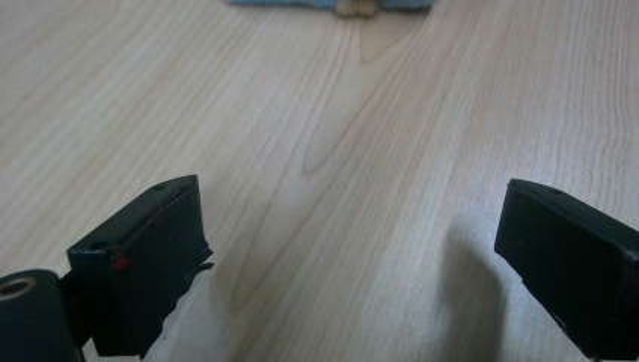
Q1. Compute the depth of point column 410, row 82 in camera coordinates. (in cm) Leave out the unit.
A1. 13.6

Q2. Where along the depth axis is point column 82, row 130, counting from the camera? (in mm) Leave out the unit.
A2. 131

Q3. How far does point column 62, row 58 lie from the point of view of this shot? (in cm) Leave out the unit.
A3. 15.1

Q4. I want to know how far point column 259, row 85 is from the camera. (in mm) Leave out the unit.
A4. 138

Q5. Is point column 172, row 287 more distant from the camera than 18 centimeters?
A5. no

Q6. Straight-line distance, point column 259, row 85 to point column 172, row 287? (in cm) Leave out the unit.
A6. 9.1

